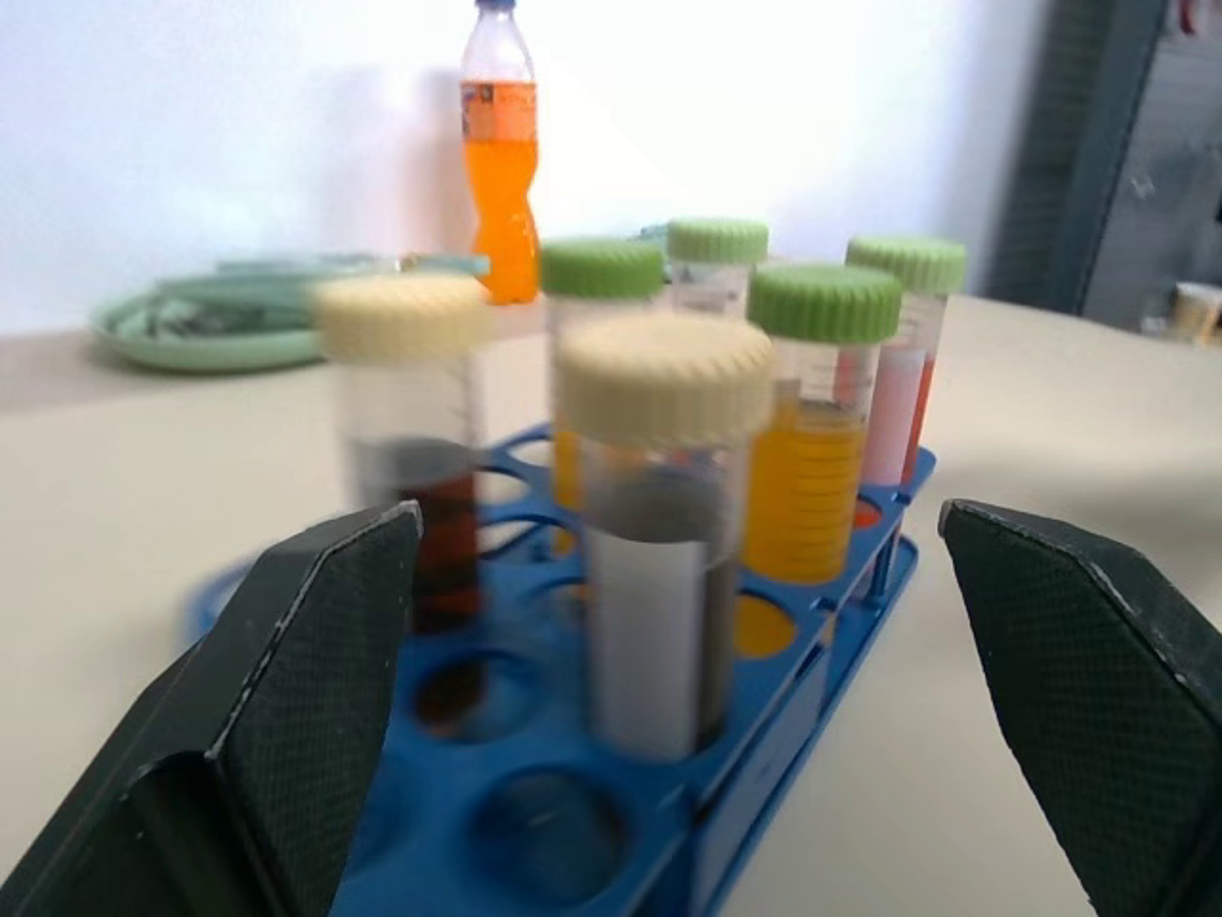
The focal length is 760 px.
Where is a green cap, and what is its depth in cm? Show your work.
Pixel: (804, 300)
Edge pixels: (749, 294), (898, 311)
Size in pixels = sqrt((898 - 749)**2 + (311 - 294)**2) = 150 px
Actual size ~ 3.5 cm
Distance from the camera = focal length * actual size / size in pixels = 760 * 3.5 / 150 = 17.7 cm
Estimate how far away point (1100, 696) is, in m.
0.070
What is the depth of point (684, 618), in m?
0.130
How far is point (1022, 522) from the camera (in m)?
0.086
